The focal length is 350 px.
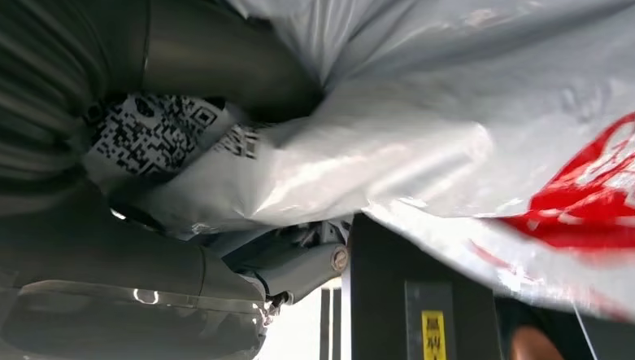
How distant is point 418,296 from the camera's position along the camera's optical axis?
1.057ft

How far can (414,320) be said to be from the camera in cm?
31.5

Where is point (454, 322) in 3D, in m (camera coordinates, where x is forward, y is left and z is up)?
(0.318, -0.125, -0.130)

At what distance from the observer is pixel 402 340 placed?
30.9 cm

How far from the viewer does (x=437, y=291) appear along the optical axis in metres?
0.33

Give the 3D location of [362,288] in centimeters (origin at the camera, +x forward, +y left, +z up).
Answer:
(32.0, -4.1, -10.0)

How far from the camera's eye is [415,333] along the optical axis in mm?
312

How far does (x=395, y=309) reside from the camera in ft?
1.04

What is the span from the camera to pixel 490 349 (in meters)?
0.31

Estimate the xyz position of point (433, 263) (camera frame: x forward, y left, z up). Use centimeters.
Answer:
(33.2, -11.0, -7.9)

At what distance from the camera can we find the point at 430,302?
1.055ft

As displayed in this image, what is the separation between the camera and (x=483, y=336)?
317mm
